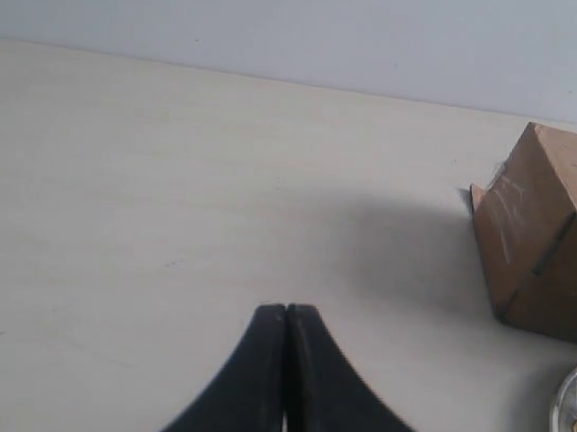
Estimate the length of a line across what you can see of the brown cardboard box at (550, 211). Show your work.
Actual size ≈ 16.4 cm
Endpoints: (550, 127), (550, 335)
Size in pixels = 335 - 127 = 208 px
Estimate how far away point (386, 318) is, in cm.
37.1
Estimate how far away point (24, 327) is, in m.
0.311
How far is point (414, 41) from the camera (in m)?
0.664
